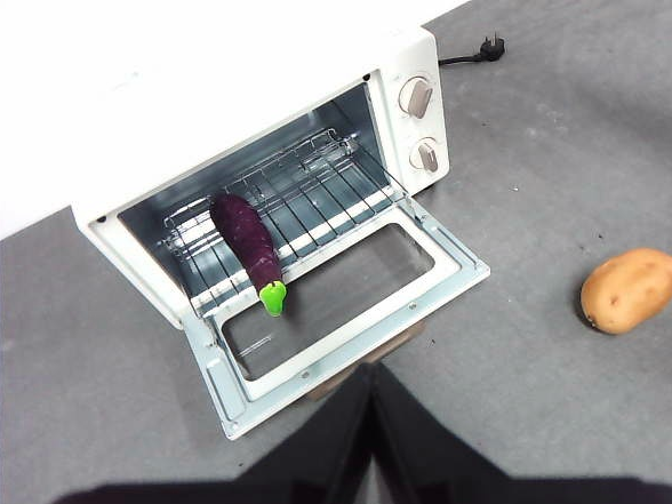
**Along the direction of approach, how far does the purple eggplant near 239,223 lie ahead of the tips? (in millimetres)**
Approx. 406 millimetres

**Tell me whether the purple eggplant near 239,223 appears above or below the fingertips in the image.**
Above

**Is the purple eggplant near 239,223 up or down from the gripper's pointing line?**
Down

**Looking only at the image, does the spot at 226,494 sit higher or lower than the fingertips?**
Lower

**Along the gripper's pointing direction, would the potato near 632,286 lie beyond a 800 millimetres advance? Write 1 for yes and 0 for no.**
0

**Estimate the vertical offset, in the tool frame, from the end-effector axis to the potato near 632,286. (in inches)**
Down 3.8 inches

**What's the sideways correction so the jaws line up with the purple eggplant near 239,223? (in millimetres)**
Left 135 millimetres

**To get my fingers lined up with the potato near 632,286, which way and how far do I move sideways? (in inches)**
Right 8.9 inches

